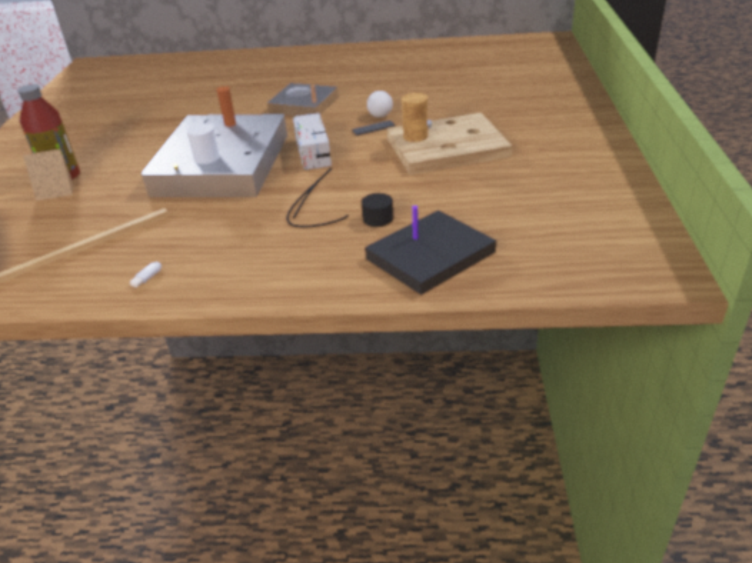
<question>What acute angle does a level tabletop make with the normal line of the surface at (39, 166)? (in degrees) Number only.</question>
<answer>24</answer>
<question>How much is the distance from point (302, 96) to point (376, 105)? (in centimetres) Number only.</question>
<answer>15.5</answer>
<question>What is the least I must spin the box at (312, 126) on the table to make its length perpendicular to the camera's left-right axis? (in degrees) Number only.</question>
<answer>8</answer>
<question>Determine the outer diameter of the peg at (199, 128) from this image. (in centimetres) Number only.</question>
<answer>3.9</answer>
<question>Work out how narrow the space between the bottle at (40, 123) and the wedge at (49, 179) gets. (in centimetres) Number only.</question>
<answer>1.8</answer>
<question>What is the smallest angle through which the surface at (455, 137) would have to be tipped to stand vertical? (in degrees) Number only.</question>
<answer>88</answer>
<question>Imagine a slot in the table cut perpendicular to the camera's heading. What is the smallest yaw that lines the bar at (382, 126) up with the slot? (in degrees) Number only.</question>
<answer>23</answer>
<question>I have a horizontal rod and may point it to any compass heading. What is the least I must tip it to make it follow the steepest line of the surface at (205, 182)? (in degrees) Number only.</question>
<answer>89</answer>
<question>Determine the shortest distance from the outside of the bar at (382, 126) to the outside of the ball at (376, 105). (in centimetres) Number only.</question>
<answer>1.5</answer>
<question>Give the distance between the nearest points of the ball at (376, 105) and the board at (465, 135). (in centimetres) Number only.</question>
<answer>6.9</answer>
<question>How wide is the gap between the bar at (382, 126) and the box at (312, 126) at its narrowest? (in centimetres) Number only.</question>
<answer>5.1</answer>
